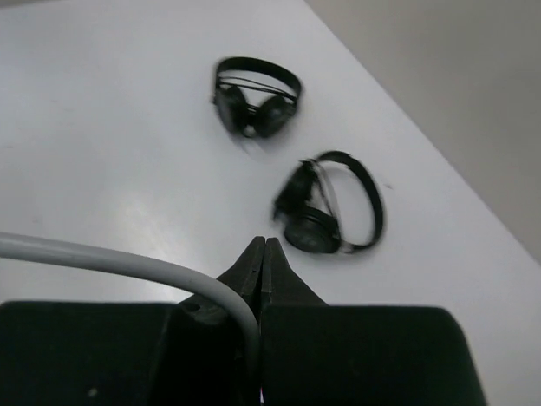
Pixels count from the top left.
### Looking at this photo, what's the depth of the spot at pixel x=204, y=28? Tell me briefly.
Estimated at 632 mm.

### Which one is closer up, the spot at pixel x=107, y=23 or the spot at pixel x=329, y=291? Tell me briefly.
The spot at pixel x=329, y=291, by the look of it.

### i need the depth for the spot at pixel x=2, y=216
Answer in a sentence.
The spot at pixel x=2, y=216 sits about 419 mm away.

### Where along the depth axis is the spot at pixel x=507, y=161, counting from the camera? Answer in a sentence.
It's 511 mm away.

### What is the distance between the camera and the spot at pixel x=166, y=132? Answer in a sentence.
That's 517 mm.

